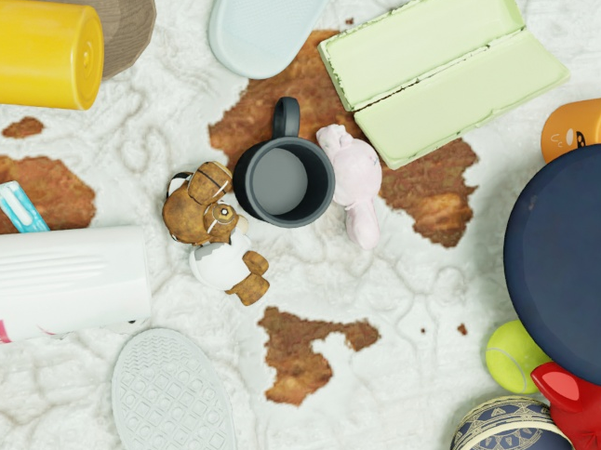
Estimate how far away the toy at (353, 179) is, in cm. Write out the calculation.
Opposite edges: (337, 124), (372, 249)
Real span ≈ 10.9 cm
Apparent span = √((372 - 337)² + (249 - 124)²) = 130 px
Focal length ≈ 850 px
Distance = focal length × real span / apparent span = 850 × 10.9 / 130 = 71.3 cm
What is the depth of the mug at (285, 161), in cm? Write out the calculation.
Opposite edges: (283, 97), (283, 227)
Real span ≈ 10.6 cm
Apparent span = 227 - 97 = 130 px
Distance = focal length × real span / apparent span = 850 × 10.6 / 130 = 69.3 cm
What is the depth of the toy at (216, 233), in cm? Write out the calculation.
Opposite edges: (190, 172), (245, 305)
Real span ≈ 11.5 cm
Apparent span = √((245 - 190)² + (305 - 172)²) = 144 px
Distance = focal length × real span / apparent span = 850 × 11.5 / 144 = 67.9 cm
